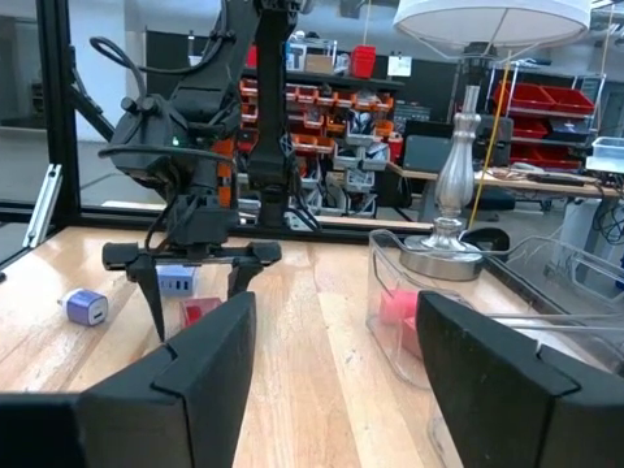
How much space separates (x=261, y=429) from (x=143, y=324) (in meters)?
0.193

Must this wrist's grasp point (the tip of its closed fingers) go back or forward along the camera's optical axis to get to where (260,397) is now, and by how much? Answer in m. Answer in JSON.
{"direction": "forward", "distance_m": 0.249}

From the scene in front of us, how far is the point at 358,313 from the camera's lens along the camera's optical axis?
0.522m

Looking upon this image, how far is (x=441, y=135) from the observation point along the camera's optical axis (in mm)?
2247

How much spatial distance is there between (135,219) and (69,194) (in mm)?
114

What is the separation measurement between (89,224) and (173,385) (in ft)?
2.478

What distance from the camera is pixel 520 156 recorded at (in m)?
3.594

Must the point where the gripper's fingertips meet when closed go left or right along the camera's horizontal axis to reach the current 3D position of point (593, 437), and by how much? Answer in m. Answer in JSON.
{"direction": "right", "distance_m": 0.028}

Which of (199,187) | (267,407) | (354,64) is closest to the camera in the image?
(267,407)

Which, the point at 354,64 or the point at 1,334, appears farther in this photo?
the point at 354,64

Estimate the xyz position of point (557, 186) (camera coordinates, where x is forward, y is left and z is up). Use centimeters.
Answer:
(229.7, -131.3, 25.4)

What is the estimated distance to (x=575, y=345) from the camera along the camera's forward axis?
0.375m

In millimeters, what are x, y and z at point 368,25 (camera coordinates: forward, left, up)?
(4684, -623, 2318)

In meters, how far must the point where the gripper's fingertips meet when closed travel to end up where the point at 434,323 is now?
0.026

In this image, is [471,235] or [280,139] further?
[471,235]

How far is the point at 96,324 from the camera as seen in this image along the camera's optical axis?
431 mm

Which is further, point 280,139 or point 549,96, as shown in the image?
point 549,96

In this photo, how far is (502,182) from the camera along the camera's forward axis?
2234mm

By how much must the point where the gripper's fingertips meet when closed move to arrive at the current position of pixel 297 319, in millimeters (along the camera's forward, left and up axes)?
(385, 24, -81)

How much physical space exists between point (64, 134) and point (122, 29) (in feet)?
15.291

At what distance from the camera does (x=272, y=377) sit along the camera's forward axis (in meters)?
0.387

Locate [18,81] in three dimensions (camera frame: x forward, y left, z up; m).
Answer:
(4.761, 3.454, 1.799)

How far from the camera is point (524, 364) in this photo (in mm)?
68

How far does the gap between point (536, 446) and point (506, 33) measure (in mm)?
608

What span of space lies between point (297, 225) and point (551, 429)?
722 millimetres

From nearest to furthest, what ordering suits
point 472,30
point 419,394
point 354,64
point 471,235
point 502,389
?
point 502,389 → point 419,394 → point 472,30 → point 471,235 → point 354,64

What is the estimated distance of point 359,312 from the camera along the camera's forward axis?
526 mm
